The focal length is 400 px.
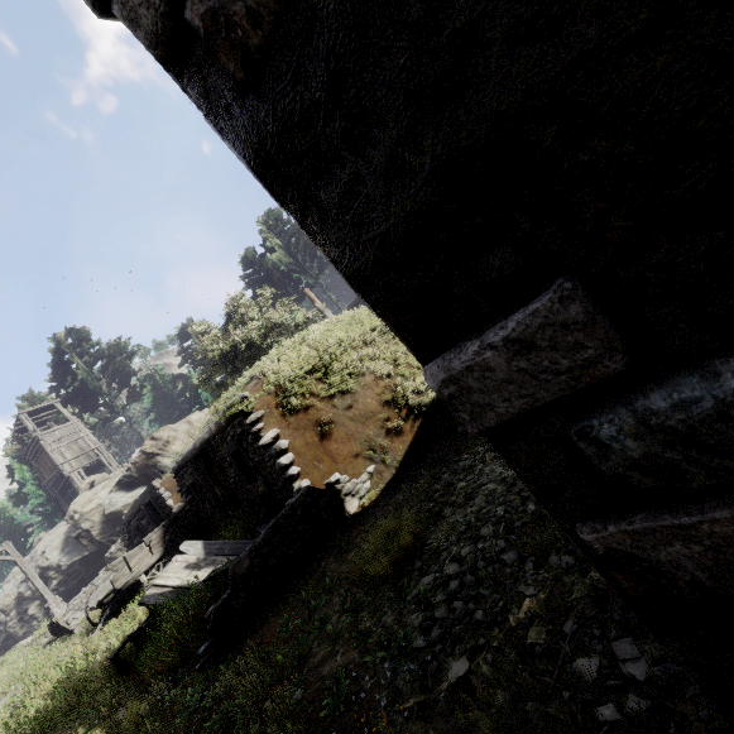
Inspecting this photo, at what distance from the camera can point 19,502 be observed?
3676 centimetres

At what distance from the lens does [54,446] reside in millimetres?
29506

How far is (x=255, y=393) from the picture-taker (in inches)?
325

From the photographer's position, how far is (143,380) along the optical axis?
38.5m

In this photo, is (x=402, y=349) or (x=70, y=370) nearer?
(x=402, y=349)

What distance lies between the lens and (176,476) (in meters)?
14.1

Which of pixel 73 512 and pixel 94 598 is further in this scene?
pixel 73 512

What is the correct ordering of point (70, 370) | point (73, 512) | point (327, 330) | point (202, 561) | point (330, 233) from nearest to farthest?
1. point (330, 233)
2. point (202, 561)
3. point (327, 330)
4. point (73, 512)
5. point (70, 370)

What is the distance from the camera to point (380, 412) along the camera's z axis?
8363 mm

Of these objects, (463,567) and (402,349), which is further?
(402,349)

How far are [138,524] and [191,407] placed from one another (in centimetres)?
2931

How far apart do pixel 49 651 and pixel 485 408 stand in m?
18.8

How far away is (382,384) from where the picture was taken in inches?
343

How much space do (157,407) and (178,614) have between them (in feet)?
142

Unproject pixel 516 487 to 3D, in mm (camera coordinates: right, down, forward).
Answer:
(1720, 1392, 4727)

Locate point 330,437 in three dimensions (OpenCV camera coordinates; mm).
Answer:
(-732, 1403, 7959)

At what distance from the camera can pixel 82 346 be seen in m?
37.5

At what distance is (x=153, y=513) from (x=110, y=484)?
9.96 m

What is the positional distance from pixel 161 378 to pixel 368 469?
43.4 meters

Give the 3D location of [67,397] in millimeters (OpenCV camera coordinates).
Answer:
(-27745, 2817, 36401)

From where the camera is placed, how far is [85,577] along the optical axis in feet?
75.6

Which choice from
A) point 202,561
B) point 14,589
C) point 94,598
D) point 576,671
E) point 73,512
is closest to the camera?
point 576,671

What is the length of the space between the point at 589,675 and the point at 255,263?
3962 cm
